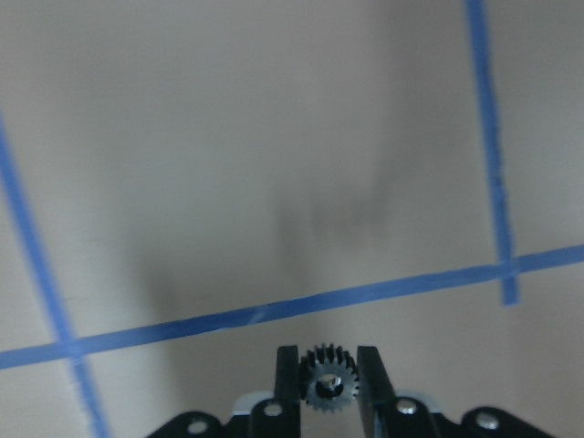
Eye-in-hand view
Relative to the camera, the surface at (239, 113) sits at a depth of 0.199 meters.
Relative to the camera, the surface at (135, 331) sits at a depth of 0.212 meters.
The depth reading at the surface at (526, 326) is 0.222 meters.
